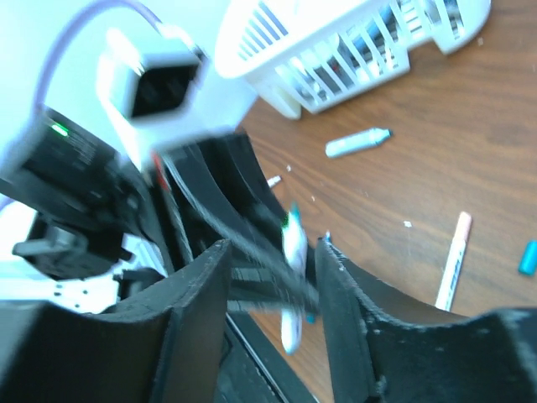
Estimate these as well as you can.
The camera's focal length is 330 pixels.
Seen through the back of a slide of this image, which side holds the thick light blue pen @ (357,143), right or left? Left
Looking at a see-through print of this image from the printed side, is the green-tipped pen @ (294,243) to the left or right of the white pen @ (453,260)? Left
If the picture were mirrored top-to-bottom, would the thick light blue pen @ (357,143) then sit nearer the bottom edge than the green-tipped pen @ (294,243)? Yes
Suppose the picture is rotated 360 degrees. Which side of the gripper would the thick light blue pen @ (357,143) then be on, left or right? Right
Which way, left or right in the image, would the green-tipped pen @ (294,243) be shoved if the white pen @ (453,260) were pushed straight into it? Left
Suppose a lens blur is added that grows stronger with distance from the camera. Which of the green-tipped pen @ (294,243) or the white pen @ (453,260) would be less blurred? The green-tipped pen
